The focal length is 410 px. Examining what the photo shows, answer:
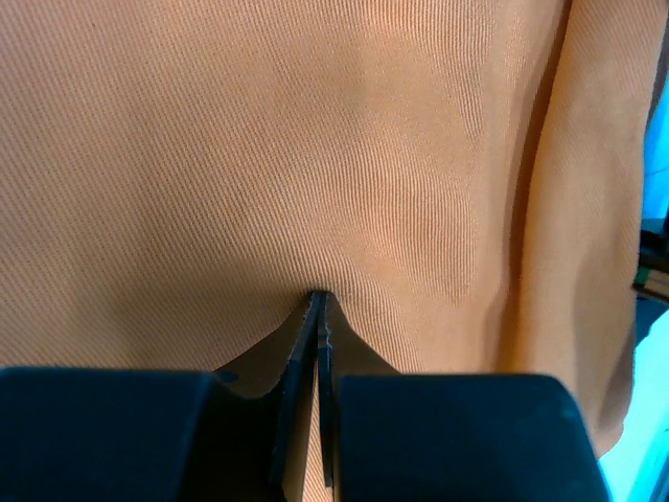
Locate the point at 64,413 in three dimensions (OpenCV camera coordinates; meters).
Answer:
(-0.022, 0.013, 0.033)

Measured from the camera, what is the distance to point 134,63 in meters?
0.105

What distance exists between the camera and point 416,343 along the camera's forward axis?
0.563 ft

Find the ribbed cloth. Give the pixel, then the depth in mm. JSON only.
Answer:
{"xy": [314, 136], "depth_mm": 133}

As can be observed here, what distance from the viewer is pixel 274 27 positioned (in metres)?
0.116

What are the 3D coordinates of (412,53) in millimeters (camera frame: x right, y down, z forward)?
(26, -68, 139)

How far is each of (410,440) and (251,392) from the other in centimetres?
1.7

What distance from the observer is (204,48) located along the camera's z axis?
0.362 feet

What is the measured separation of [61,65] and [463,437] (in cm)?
11.8

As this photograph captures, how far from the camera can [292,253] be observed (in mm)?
136

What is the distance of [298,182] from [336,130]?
2.1cm

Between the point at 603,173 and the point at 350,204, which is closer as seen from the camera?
the point at 350,204

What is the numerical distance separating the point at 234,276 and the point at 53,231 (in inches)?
1.99

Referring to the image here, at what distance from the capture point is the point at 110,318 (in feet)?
0.398

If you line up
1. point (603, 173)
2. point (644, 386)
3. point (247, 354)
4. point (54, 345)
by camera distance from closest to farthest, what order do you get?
point (247, 354) → point (54, 345) → point (603, 173) → point (644, 386)

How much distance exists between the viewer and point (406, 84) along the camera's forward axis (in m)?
0.143

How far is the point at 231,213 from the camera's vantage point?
0.413 ft

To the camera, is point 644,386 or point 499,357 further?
point 644,386
